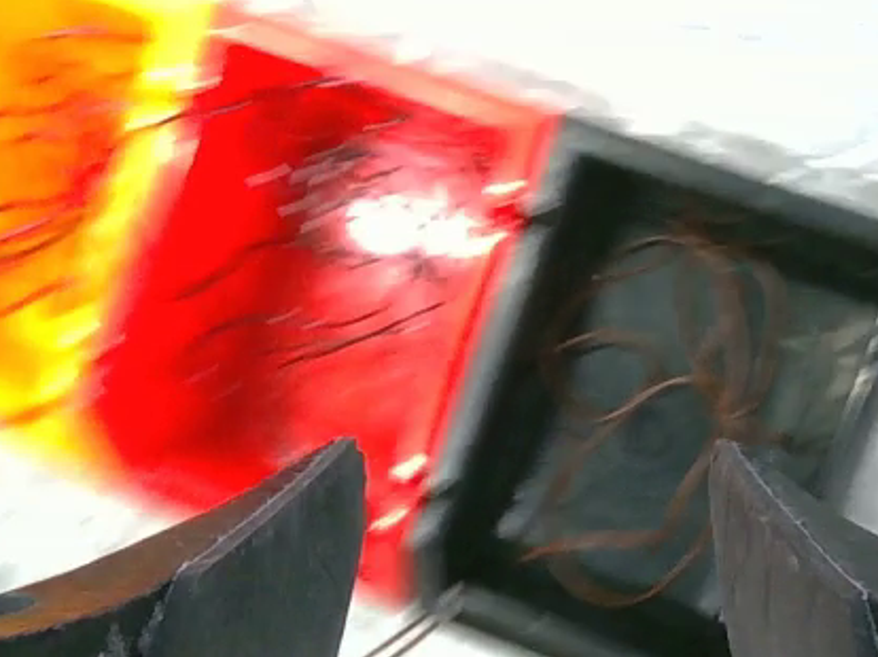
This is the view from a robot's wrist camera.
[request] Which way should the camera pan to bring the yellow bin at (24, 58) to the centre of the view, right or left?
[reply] left
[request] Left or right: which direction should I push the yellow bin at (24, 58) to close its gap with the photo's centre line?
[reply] right
